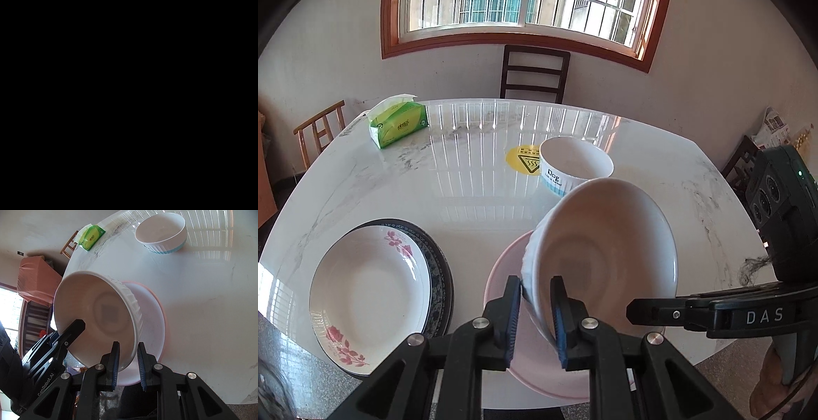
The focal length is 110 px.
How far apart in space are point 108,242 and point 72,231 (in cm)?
132.0

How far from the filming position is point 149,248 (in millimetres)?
201

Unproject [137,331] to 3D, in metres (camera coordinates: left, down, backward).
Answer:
(-0.007, 0.014, -0.094)

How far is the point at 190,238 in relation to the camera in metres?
0.190

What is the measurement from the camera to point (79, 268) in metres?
0.472

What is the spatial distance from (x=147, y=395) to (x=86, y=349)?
28.4 centimetres

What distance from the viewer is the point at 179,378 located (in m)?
0.064

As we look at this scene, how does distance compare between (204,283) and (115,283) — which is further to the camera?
(204,283)

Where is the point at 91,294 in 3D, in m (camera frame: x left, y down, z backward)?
(0.049, -0.027, -0.140)

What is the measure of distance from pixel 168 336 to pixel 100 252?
394mm

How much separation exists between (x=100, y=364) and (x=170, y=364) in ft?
0.470

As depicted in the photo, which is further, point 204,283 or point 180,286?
point 180,286

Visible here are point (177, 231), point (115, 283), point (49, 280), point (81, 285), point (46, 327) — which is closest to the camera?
point (115, 283)

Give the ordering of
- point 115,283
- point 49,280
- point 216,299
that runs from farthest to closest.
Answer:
point 49,280
point 216,299
point 115,283

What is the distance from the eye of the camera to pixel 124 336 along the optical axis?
14.8cm

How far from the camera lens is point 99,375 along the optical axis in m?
0.070

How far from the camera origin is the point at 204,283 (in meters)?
0.165

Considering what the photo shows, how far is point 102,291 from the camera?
0.142m

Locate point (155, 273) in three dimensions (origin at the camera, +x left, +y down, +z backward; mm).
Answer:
(-57, -90, -230)

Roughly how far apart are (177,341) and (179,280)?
4.48 inches

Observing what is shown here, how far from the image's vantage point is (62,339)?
0.403 feet

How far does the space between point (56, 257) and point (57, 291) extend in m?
2.362

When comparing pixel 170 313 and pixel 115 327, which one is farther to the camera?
pixel 170 313
